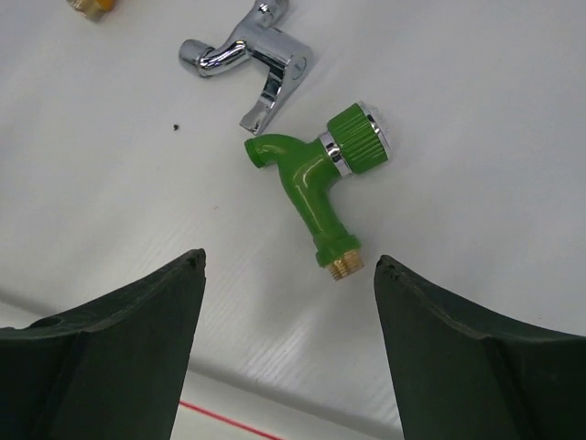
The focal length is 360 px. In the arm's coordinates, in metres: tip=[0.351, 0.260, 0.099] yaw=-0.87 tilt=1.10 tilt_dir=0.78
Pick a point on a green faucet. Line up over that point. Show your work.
Green faucet: at (352, 146)
Spot straight below the gripper: (309, 274)
Offset right in the image ≈ 0.029 m
Offset up in the image ≈ 0.068 m
Image right, in the arm's axes = (cos(yaw), sin(yaw)) = (cos(-0.87), sin(-0.87)) = (0.645, -0.764)
Image up, in the arm's axes = (-sin(yaw), cos(yaw)) = (0.764, 0.645)
Move = offset right × image right + offset up × image up = 0.029 × (0.645, -0.764) + 0.068 × (0.764, 0.645) = (0.071, 0.022) m
Goal = tip + move = (0.351, 0.260) + (0.071, 0.022) = (0.422, 0.282) m
Length of the move = √(0.071² + 0.022²) = 0.074 m
Lined up before the move (within 0.02 m)? 0.074 ≥ 0.02, so no
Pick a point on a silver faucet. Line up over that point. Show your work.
Silver faucet: at (255, 38)
Spot straight below the gripper: (309, 274)
Offset right in the image ≈ -0.032 m
Offset up in the image ≈ 0.151 m
Image right, in the arm's axes = (cos(yaw), sin(yaw)) = (cos(-0.87), sin(-0.87)) = (0.645, -0.764)
Image up, in the arm's axes = (-sin(yaw), cos(yaw)) = (0.764, 0.645)
Move = offset right × image right + offset up × image up = -0.032 × (0.645, -0.764) + 0.151 × (0.764, 0.645) = (0.095, 0.122) m
Goal = tip + move = (0.351, 0.260) + (0.095, 0.122) = (0.446, 0.382) m
Length of the move = √(0.095² + 0.122²) = 0.155 m
Lined up before the move (within 0.02 m)? 0.155 ≥ 0.02, so no
